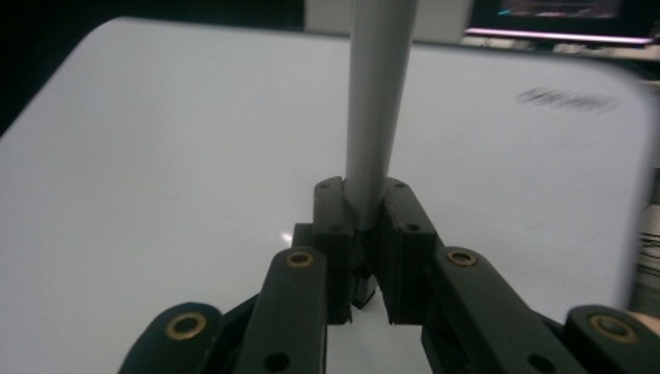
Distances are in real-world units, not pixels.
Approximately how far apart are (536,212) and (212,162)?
0.150 m

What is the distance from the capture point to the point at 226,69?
21.2 centimetres

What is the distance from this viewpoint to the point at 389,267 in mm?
82

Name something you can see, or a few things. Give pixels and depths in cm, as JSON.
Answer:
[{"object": "grey pen", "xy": [379, 100], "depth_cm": 6.9}]

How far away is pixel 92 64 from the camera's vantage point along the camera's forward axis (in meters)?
0.272

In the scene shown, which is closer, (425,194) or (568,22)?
(425,194)

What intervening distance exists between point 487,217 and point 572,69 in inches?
2.80

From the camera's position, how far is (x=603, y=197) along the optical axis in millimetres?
113

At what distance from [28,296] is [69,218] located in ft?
0.146

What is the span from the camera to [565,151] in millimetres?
123

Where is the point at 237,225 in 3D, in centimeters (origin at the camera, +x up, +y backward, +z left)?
(-1.8, -15.7, 4.3)

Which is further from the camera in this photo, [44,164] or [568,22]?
[568,22]

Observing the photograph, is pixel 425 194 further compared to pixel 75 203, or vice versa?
pixel 75 203

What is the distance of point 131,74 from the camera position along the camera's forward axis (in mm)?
246

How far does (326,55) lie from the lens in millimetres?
188

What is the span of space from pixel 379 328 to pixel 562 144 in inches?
3.76

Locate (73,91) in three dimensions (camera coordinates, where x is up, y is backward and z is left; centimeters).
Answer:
(7.5, -26.4, 20.1)

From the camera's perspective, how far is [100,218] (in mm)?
190
